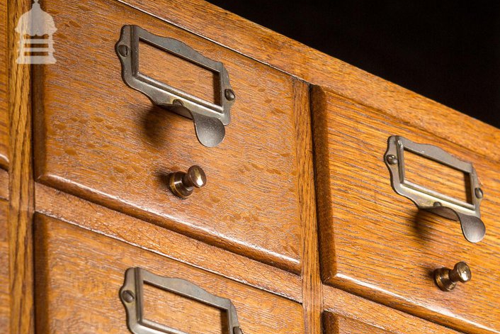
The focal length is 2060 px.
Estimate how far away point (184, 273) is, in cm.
117.8
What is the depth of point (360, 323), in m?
1.26
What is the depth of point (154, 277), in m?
1.15
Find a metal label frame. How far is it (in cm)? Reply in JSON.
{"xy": [171, 93], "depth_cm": 121.0}
